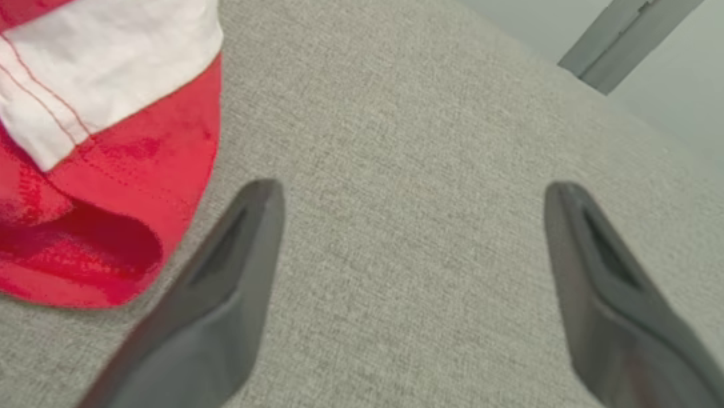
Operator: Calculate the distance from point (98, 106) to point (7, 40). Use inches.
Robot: Around 1.2 in, point to point.
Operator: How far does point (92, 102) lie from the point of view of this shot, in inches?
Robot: 7.3 in from the camera.
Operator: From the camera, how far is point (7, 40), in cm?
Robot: Point (7, 40) sits about 18.2 cm away.
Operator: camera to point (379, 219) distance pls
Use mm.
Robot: Point (379, 219) sits about 250 mm away.
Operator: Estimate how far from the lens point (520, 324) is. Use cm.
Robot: 25.0 cm, roughly.
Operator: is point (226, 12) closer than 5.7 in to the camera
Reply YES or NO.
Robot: NO.
